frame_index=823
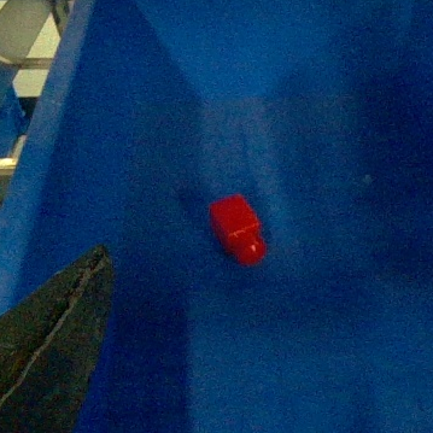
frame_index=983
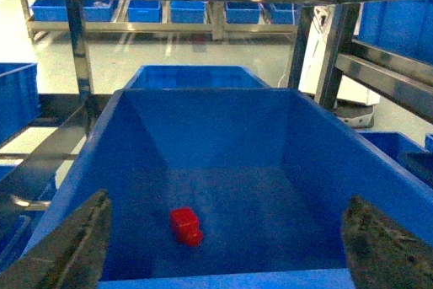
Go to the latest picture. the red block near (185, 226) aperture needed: 1.6 inches
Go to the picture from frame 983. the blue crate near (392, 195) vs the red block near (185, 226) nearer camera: The blue crate
